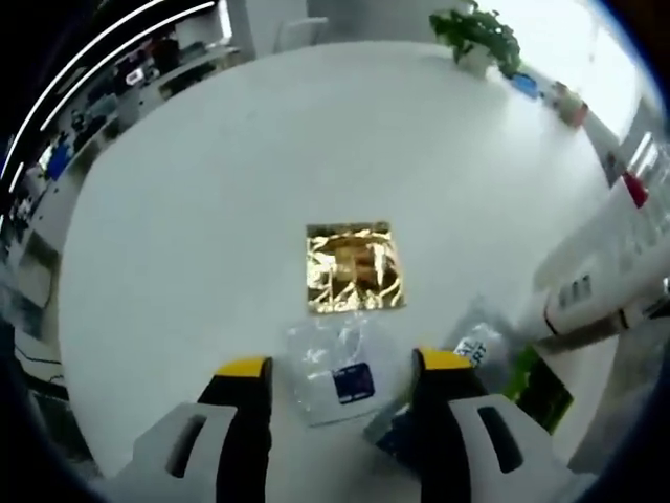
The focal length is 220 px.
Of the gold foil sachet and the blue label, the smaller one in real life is the blue label.
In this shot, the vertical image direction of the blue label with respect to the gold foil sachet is down.
